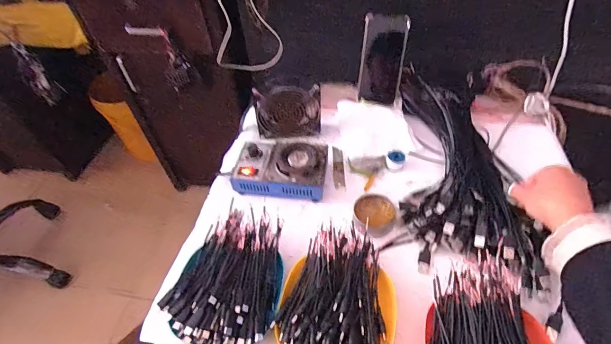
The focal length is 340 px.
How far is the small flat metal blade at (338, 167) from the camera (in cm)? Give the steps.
Opposite edges: (335, 147), (338, 188)
Physical size ≈ 7.5 cm
Apparent size = √((338 - 335)² + (188 - 147)²) = 41 px
Depth = focal length × physical size / apparent size = 340 × 7.5 / 41 = 62.2 cm
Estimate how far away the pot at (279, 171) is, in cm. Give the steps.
Opposite edges: (235, 165), (326, 174)
Physical size ≈ 15.2 cm
Apparent size = √((326 - 235)² + (174 - 165)²) = 91 px
Depth = focal length × physical size / apparent size = 340 × 15.2 / 91 = 56.8 cm
